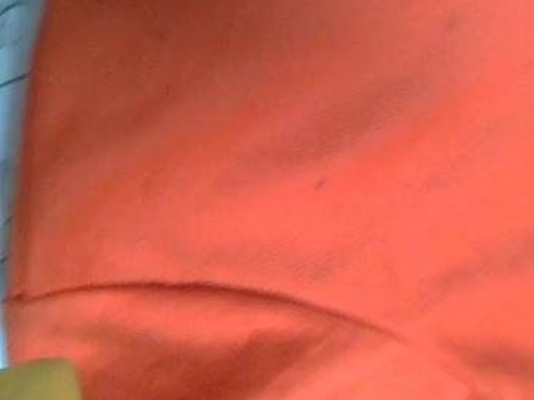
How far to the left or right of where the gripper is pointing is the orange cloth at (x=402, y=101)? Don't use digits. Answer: Twenty-nine millimetres to the right
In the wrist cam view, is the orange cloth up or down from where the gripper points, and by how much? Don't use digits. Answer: Nine millimetres up
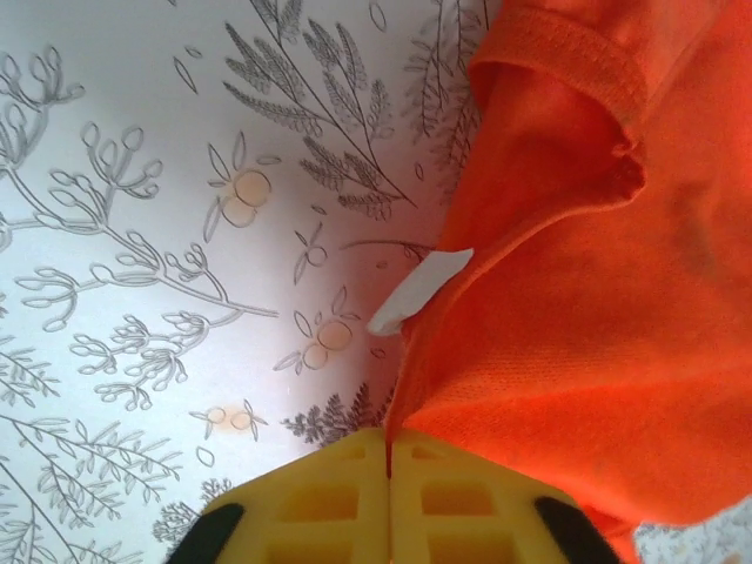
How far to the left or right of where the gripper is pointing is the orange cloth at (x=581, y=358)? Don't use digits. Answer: Sixty-eight millimetres to the right
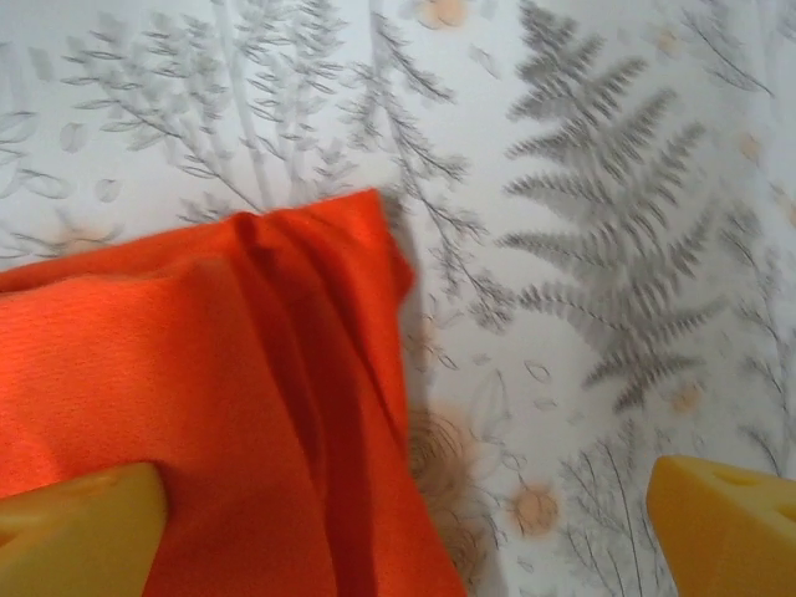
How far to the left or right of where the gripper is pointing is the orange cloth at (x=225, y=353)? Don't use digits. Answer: Thirty-five millimetres to the left
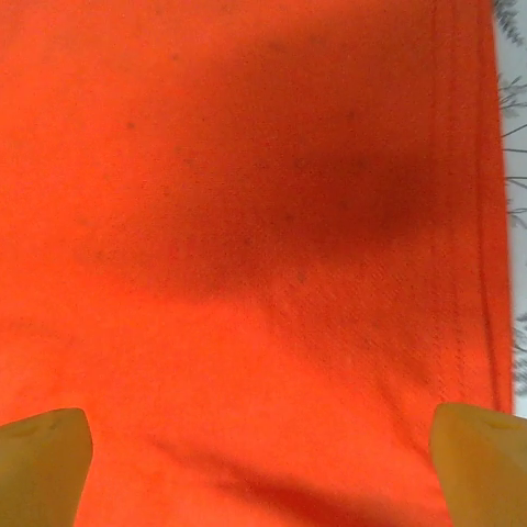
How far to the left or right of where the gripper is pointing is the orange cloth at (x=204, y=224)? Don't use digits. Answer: Twenty-one millimetres to the left
